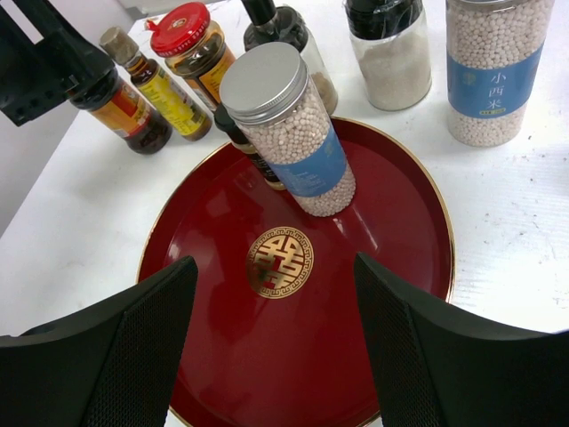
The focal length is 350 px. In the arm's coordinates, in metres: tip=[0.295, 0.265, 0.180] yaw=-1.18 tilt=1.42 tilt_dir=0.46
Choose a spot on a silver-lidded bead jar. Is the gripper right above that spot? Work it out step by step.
Silver-lidded bead jar: pixel (293, 133)
Spot straight below the gripper: (363, 333)
Error right in the image ≈ -0.004 m
Error up in the image ≈ 0.104 m
Image right, in the arm's axes = (cos(yaw), sin(yaw)) = (cos(-1.18), sin(-1.18)) = (0.381, -0.925)
Image up, in the arm's axes = (-sin(yaw), cos(yaw)) = (0.925, 0.381)
Move = error right * image right + error up * image up = -0.004 * (0.381, -0.925) + 0.104 * (0.925, 0.381) = (0.095, 0.043) m
Target = tip + move = (0.295, 0.265) + (0.095, 0.043) = (0.390, 0.308) m
Length of the move = sqrt(0.095^2 + 0.043^2) = 0.104 m
Lined up (within 0.02 m)? 0.104 >= 0.02, so no
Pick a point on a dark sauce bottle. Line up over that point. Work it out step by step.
Dark sauce bottle: pixel (120, 102)
Spot straight below the gripper: (363, 333)
Error right in the image ≈ -0.233 m
Error up in the image ≈ 0.268 m
Image right, in the arm's axes = (cos(yaw), sin(yaw)) = (cos(-1.18), sin(-1.18)) = (0.381, -0.925)
Image up, in the arm's axes = (-sin(yaw), cos(yaw)) = (0.925, 0.381)
Move = error right * image right + error up * image up = -0.233 * (0.381, -0.925) + 0.268 * (0.925, 0.381) = (0.159, 0.318) m
Target = tip + move = (0.295, 0.265) + (0.159, 0.318) = (0.454, 0.583) m
Length of the move = sqrt(0.159^2 + 0.318^2) = 0.356 m
Lined up before the move (within 0.02 m)? 0.356 >= 0.02, so no
